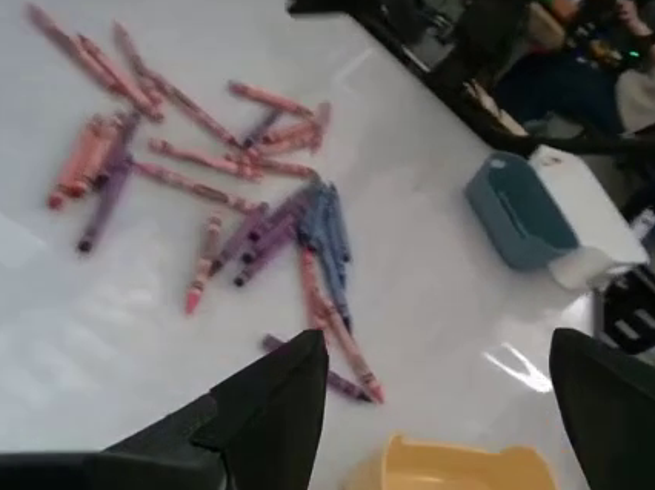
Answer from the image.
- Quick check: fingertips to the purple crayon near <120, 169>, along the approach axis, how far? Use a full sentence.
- Ignoring sideways offset, the purple crayon near <120, 169> is ahead of the fingertips along the gripper's axis by 233 millimeters.
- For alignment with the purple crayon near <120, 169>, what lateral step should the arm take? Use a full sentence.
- The TCP must translate sideways to align with the purple crayon near <120, 169>, by 192 millimeters left.
